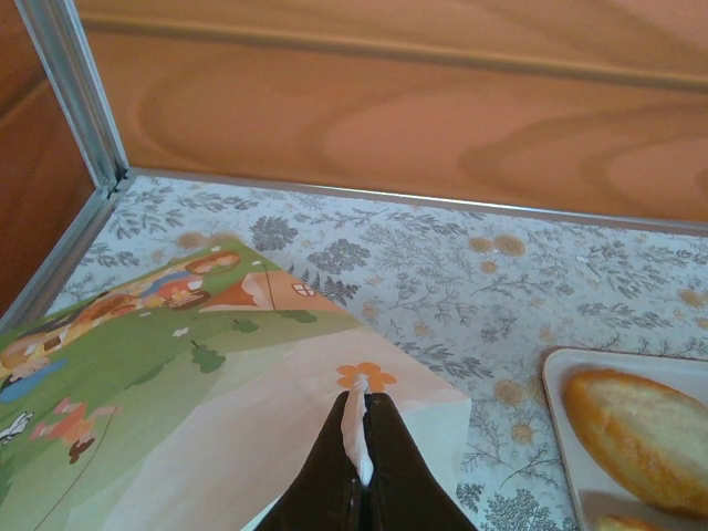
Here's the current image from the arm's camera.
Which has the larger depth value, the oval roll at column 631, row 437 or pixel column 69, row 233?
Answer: Pixel column 69, row 233
